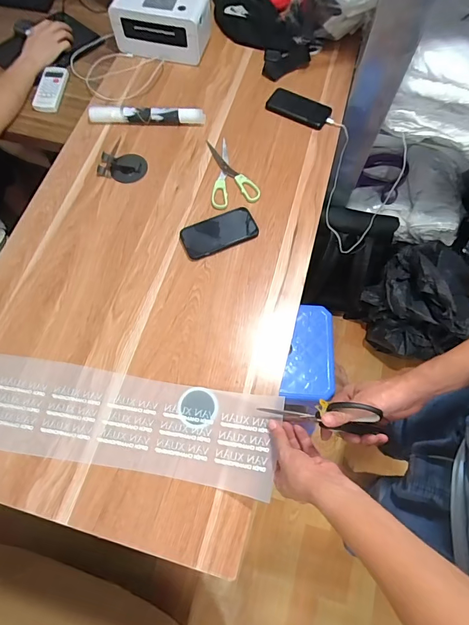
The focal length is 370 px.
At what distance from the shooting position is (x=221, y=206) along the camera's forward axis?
0.769m

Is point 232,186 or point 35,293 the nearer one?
point 35,293

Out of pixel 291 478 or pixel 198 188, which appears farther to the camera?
pixel 198 188

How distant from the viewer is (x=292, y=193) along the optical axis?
2.576 feet

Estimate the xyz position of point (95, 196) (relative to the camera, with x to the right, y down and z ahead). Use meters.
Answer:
(-0.300, -0.250, 0.793)

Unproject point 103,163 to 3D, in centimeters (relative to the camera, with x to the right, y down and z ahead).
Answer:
(-28.9, -33.0, 81.2)

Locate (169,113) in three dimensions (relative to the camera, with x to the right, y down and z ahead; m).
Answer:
(-0.148, -0.457, 0.843)

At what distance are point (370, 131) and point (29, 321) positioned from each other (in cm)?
94.0

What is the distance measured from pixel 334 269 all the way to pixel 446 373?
84.5 centimetres

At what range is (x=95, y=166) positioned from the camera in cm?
81.6

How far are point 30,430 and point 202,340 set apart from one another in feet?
1.045

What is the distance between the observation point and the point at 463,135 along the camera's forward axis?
2.969ft

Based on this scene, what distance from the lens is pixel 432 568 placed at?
12.86 inches

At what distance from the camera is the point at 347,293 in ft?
4.334

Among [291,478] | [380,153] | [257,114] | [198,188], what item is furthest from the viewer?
[380,153]

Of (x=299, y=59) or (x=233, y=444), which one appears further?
(x=299, y=59)

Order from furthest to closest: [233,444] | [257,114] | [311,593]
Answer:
[311,593], [257,114], [233,444]

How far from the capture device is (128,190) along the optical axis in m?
0.795

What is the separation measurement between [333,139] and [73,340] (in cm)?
71.2

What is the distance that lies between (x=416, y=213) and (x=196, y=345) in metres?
0.997

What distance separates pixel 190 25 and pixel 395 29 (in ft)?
1.492

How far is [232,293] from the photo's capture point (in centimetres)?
69.8

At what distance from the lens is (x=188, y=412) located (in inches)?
24.09
